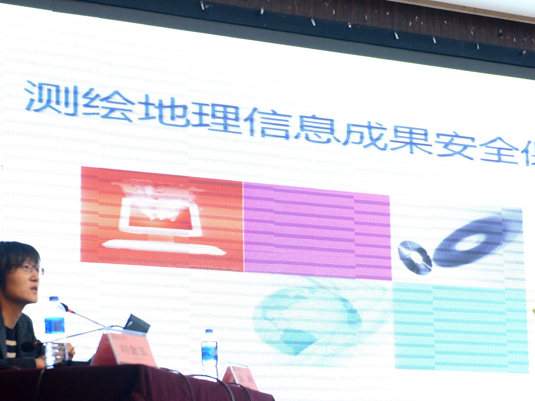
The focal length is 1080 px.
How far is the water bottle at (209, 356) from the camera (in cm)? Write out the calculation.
Edges: (209, 328), (209, 375)
Real span ≈ 17.3 cm
Span in the image = 375 - 328 = 47 px
Distance = focal length * real span / span in the image = 1080 * 17.3 / 47 = 397.5 cm
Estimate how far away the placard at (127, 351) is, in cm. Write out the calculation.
Edges: (90, 361), (156, 363)
Real span ≈ 16.7 cm
Span in the image = sqrt((156 - 90)^2 + (363 - 361)^2) = 66 px
Distance = focal length * real span / span in the image = 1080 * 16.7 / 66 = 273.3 cm
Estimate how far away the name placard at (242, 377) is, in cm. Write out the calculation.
Edges: (221, 379), (259, 389)
Real span ≈ 14.2 cm
Span in the image = sqrt((259 - 221)^2 + (389 - 379)^2) = 39 px
Distance = focal length * real span / span in the image = 1080 * 14.2 / 39 = 393.2 cm
